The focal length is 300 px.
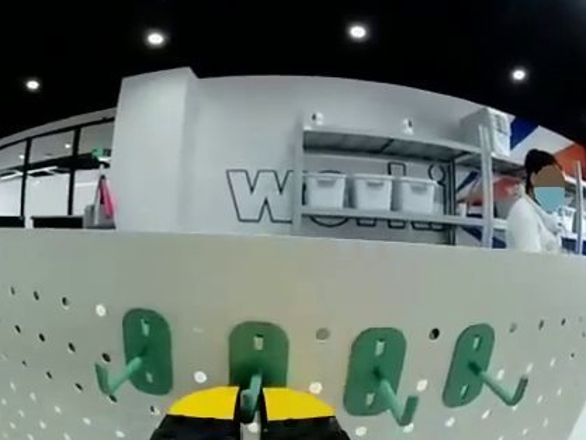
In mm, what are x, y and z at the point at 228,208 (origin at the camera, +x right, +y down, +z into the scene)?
(-563, -102, 2561)

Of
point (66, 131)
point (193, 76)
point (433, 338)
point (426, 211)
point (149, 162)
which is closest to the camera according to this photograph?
point (433, 338)

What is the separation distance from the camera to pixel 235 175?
257.1 cm

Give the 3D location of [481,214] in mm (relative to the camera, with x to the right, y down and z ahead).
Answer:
(1582, -85, 2125)

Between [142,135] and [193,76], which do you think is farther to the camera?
[193,76]

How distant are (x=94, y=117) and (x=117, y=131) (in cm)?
127.8

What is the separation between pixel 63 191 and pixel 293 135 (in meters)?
2.940

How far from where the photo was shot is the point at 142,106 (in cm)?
231.8

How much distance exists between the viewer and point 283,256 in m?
0.115

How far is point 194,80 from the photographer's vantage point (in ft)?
8.213

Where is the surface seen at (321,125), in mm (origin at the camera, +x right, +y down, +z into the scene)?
(205, -648, 1976)

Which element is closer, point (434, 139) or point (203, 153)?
point (434, 139)

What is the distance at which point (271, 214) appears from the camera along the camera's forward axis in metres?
2.568

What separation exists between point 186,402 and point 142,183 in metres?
2.563

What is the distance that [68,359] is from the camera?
0.375 ft

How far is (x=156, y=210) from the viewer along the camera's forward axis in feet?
7.510

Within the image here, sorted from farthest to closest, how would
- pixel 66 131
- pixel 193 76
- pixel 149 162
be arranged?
1. pixel 66 131
2. pixel 193 76
3. pixel 149 162

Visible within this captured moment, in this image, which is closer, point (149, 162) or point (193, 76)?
point (149, 162)

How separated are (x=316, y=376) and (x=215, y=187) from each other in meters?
2.571

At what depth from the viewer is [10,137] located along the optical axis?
124.25 inches

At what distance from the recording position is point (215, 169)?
2.569 metres

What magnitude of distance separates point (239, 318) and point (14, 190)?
4.948 metres

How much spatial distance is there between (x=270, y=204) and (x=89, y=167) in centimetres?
235.4
